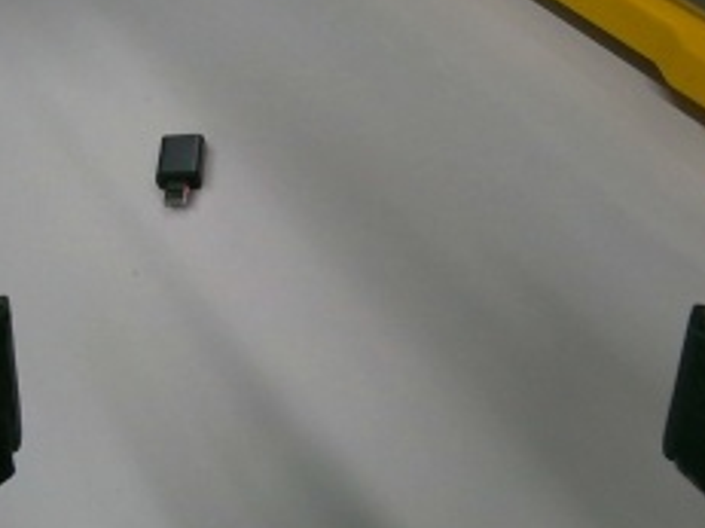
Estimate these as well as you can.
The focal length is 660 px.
Estimate how far the spot at 221,285 lies from the spot at 416,425 in the physical scene. -> 70 millimetres
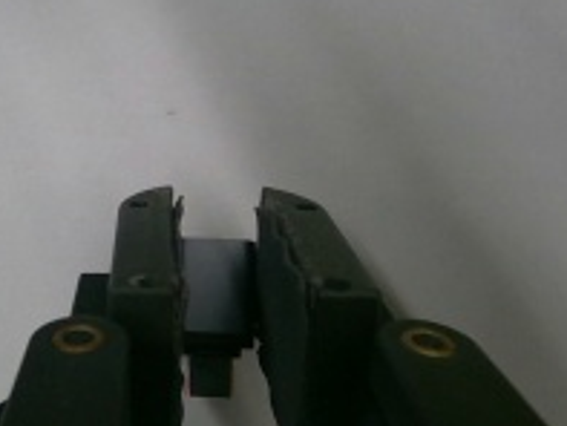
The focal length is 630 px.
Estimate how far the spot at 366,415 lies from the spot at 84,53 in the physical scene. -> 98 millimetres
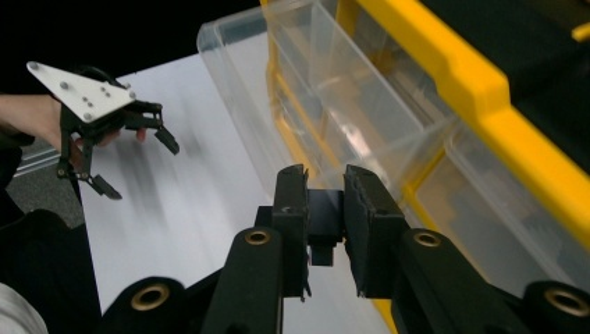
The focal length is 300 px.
Estimate how far the spot at 29,295 lies from the spot at 42,134 in the physical scene. -> 244 millimetres
